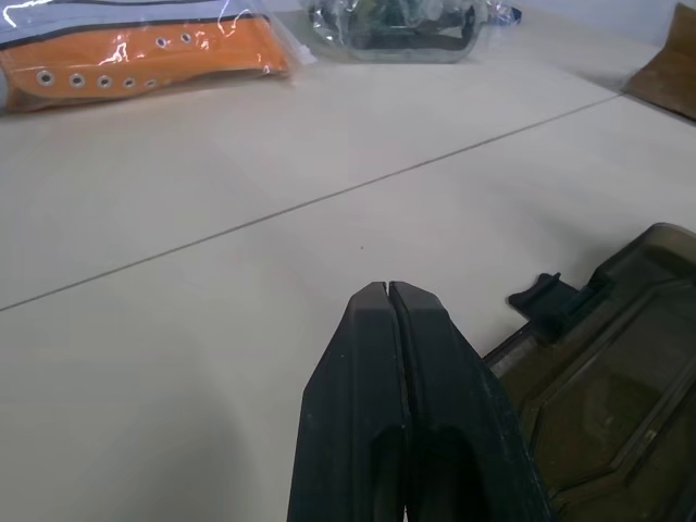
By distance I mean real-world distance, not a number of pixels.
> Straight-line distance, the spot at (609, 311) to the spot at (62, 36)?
351 mm
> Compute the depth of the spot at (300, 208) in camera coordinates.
249 mm
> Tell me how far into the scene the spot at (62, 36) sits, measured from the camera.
269 mm
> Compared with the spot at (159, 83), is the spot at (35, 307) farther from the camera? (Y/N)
N
